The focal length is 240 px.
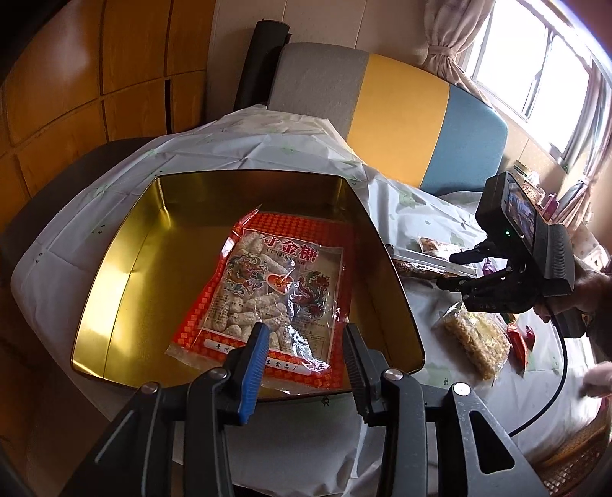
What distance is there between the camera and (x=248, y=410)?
0.07 m

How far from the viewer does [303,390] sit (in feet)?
0.54

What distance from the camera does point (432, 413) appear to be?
60 millimetres

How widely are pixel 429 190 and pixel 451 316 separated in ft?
2.93

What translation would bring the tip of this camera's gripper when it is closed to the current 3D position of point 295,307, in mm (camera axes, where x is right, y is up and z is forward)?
(-8, -2, 81)

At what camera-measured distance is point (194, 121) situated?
1.05 metres

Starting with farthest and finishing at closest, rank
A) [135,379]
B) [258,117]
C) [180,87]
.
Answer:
[180,87], [258,117], [135,379]

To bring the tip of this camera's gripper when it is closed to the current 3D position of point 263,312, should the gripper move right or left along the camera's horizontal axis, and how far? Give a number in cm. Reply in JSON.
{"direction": "left", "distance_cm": 3.5}

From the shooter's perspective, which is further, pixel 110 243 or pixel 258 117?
pixel 258 117

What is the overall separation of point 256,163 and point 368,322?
0.35 metres

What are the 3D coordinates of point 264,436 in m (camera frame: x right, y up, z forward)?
(-0.031, -0.130, 0.146)

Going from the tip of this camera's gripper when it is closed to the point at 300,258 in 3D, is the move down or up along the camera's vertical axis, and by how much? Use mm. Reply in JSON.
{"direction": "up", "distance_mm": 44}

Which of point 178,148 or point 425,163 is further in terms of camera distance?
point 425,163

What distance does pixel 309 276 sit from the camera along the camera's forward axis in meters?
0.24

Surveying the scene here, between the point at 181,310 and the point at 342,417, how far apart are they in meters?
0.18

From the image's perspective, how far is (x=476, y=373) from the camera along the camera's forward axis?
20.1 cm

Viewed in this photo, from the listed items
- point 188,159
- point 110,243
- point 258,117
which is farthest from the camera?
point 258,117

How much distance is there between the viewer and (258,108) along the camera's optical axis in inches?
30.85

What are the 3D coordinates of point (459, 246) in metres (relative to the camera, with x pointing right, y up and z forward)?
(0.282, 0.038, 0.359)

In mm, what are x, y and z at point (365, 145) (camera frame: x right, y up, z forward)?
(257, 516, 875)

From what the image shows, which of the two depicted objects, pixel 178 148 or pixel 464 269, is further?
pixel 178 148

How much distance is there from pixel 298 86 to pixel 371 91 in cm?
30.7

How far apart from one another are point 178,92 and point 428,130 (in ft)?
3.89

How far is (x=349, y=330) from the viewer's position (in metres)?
0.10

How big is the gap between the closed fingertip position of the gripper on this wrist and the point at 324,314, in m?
0.08

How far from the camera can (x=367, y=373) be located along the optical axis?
76 mm

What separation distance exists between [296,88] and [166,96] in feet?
2.03
